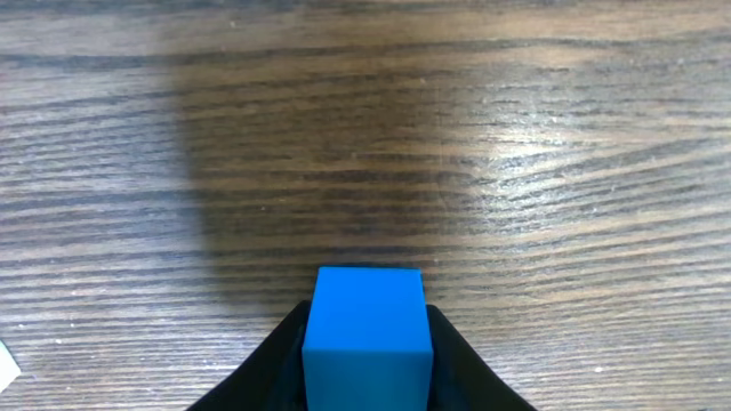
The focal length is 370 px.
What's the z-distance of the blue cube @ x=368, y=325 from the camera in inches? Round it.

Around 3 inches

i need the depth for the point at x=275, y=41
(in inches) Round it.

Around 3 inches

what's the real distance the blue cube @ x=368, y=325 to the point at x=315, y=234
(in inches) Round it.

Around 1 inch

